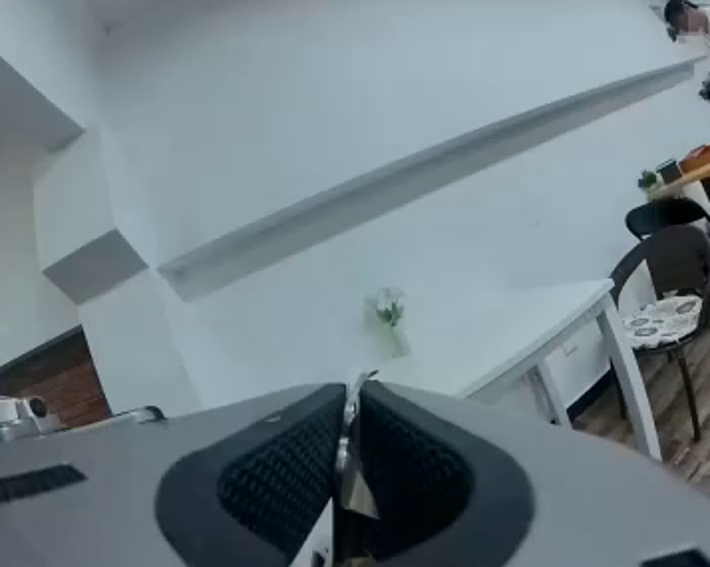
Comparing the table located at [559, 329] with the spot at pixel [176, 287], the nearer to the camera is the table located at [559, 329].
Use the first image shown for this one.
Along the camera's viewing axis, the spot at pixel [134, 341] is one hundred three centimetres out.
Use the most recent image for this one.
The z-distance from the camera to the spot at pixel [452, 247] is one hundred thirty-three centimetres.
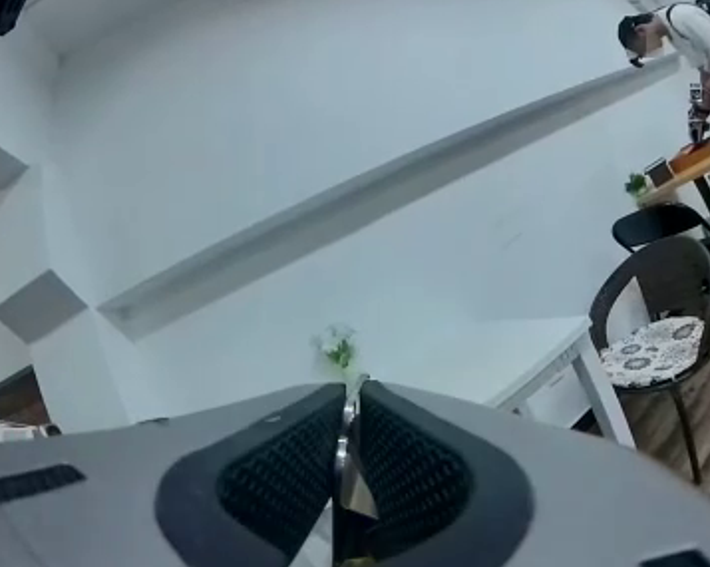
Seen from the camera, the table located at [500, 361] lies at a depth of seventy-two centimetres.
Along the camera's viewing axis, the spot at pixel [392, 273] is one hundred twenty-two centimetres out.
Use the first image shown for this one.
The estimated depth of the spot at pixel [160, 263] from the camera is one hundred nine centimetres.
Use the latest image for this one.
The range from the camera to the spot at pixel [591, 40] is one hundred thirty-six centimetres.
